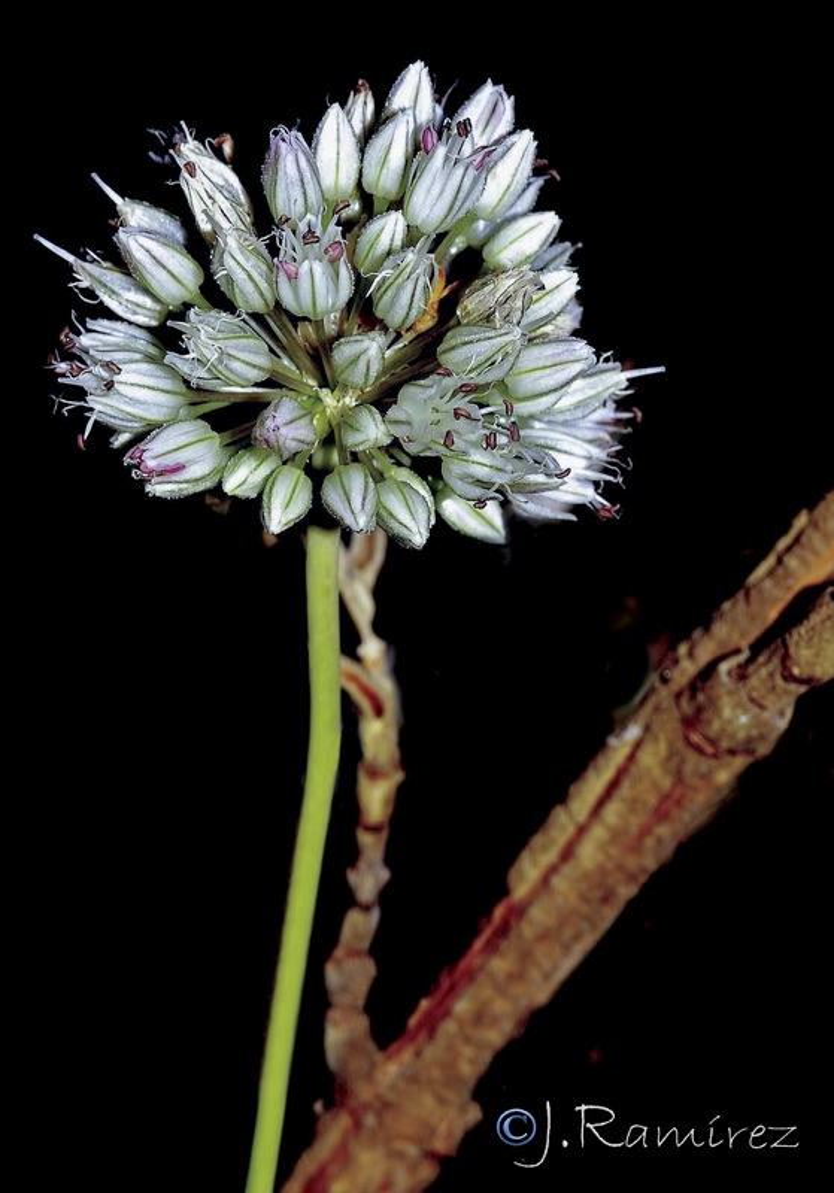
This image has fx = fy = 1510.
I'd like the distance from the camera to the dried branch at (373, 817).
(A) 45 millimetres
(B) 94 millimetres
(B)

How long do you think the dried branch at (373, 817) is?
(A) 21 millimetres
(B) 35 millimetres
(B)

